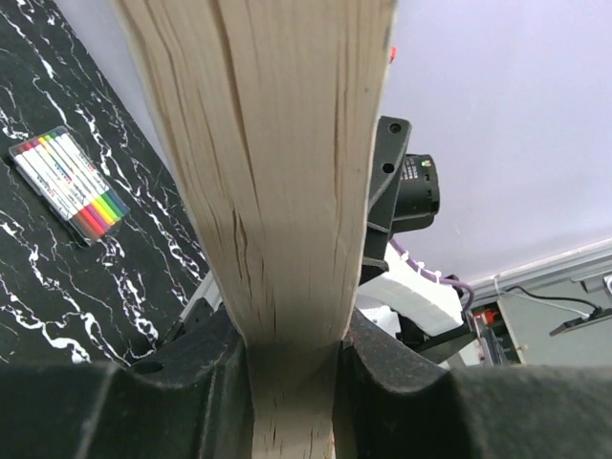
Q: Camera distance of point (520,146)?
a. 69.1 centimetres
b. 41.9 centimetres
A: a. 69.1 centimetres
Q: What depth does the camera see point (149,221) at?
a. 66.5 centimetres
b. 31.5 centimetres
A: a. 66.5 centimetres
Q: How far off is point (300,259) from whoever took this picture?
a. 7.6 centimetres
b. 13.2 centimetres
A: a. 7.6 centimetres
Q: What is the distance between point (228,230) and point (0,378), measured point to point?
a. 2.5 centimetres
b. 3.9 centimetres
A: b. 3.9 centimetres
Q: How far back from the lens is point (0,378)?
a. 2.4 centimetres
b. 3.9 centimetres
c. 6.4 centimetres
A: b. 3.9 centimetres
Q: Estimate the camera's range to point (584,144).
a. 67.5 centimetres
b. 44.1 centimetres
A: a. 67.5 centimetres
Q: For this image, determine the depth of point (405,363).
a. 8.1 centimetres
b. 5.0 centimetres
A: a. 8.1 centimetres
